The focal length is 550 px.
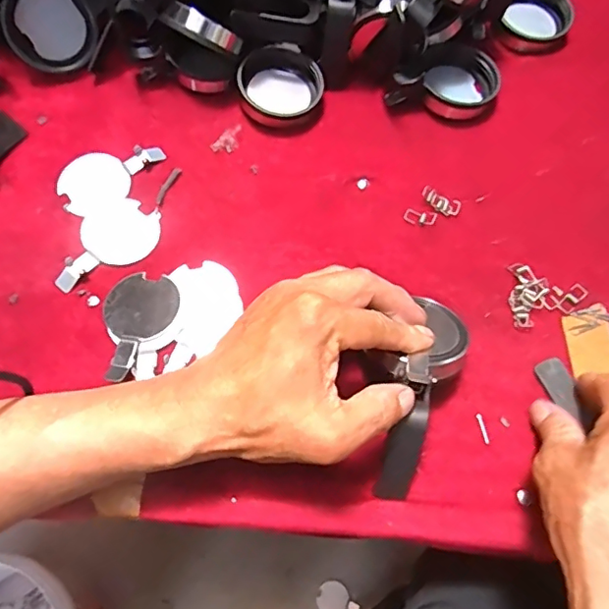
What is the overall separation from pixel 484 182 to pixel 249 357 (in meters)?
0.27

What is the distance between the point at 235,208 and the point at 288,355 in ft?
0.61

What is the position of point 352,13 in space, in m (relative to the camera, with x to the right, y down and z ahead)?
(0.038, -0.233, 0.439)

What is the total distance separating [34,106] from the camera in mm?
471

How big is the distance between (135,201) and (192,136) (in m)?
0.08

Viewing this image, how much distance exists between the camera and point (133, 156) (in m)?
0.45

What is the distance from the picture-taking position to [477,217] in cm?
43.6

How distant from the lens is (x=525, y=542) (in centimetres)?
34.3

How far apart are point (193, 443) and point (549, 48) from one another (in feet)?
1.59

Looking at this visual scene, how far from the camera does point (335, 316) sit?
0.29m

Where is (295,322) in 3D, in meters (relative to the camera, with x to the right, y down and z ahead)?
(-0.005, 0.010, 0.289)

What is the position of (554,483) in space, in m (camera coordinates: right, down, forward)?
(0.136, 0.098, 0.299)

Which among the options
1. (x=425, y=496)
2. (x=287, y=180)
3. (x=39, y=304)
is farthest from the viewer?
(x=287, y=180)

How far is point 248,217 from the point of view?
0.43m

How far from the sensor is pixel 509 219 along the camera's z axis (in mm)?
437

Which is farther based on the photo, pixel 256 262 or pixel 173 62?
pixel 173 62

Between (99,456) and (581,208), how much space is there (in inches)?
15.70

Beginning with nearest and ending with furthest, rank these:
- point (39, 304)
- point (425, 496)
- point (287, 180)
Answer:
point (425, 496) → point (39, 304) → point (287, 180)

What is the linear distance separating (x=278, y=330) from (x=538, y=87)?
37.2 centimetres

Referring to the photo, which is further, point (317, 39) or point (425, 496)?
point (317, 39)

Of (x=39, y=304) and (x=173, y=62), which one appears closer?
(x=39, y=304)

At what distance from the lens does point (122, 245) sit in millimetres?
416

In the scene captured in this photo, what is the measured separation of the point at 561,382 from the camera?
382mm
